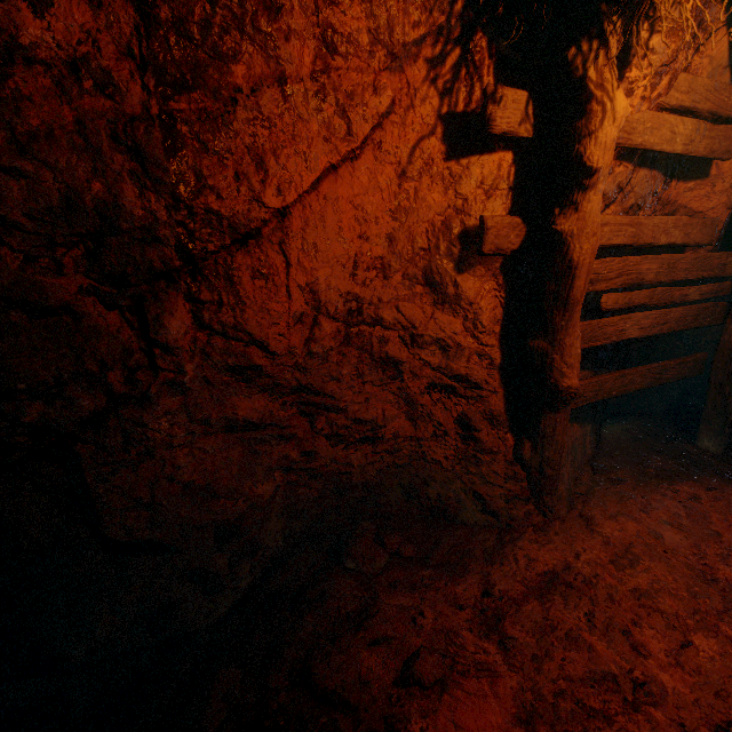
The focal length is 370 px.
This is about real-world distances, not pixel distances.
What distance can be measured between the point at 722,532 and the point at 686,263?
2286 millimetres

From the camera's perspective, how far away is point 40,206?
170 centimetres

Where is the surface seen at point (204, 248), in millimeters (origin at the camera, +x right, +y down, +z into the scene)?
(-867, -628, 1961)

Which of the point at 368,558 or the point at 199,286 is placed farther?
the point at 368,558

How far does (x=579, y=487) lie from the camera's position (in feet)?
11.1

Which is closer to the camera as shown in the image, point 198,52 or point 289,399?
point 198,52

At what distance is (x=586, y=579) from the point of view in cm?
242

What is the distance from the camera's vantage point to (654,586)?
2.38 metres

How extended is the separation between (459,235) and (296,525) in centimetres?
247

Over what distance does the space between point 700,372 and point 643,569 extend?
2.55 metres

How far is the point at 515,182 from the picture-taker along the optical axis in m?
2.48

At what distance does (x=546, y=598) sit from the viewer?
2.34 metres

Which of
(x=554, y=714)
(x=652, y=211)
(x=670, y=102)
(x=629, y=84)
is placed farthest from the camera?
(x=652, y=211)

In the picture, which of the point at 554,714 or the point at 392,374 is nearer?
the point at 554,714

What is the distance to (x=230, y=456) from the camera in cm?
247

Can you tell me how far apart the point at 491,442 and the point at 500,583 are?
97 centimetres

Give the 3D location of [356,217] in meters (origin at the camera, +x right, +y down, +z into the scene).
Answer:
(-0.06, -0.94, 2.32)

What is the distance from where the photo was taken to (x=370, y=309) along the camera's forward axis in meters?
2.58

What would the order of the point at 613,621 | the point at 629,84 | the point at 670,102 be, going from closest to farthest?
the point at 613,621 < the point at 629,84 < the point at 670,102

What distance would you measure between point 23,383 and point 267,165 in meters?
1.56

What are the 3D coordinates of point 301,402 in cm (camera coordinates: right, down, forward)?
(-47, 26, 264)

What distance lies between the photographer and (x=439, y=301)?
2.64m

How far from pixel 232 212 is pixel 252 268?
30cm
